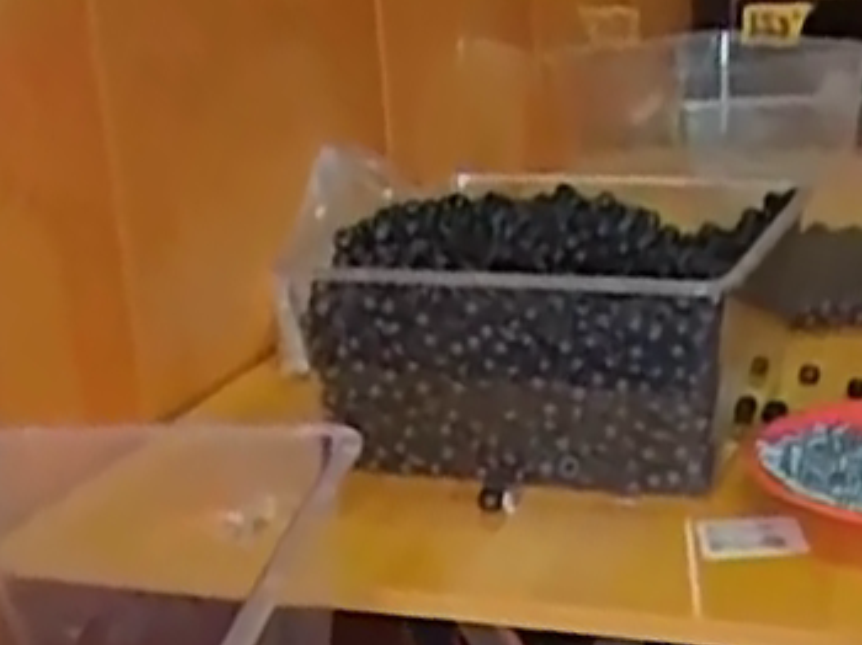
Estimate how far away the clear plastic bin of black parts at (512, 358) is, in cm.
102.5
